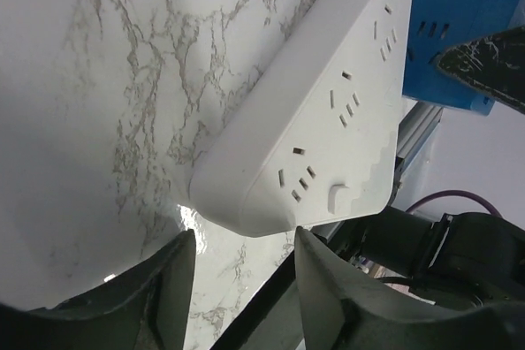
The white power strip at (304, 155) — left of the gripper or not? Yes or no? No.
How far left or right should I steer the arm to line up with the blue cube socket? Answer in inches. Roughly is fine. Say it as you would aloud. Four inches to the right.
How far in the gripper's pointing direction does the white power strip lie beyond the fingertips? Answer in inches. Roughly is fine. Say it as you would aloud. One inch.
Would the blue cube socket remain out ahead of the end effector after it moves 2 inches forward? Yes or no? Yes.
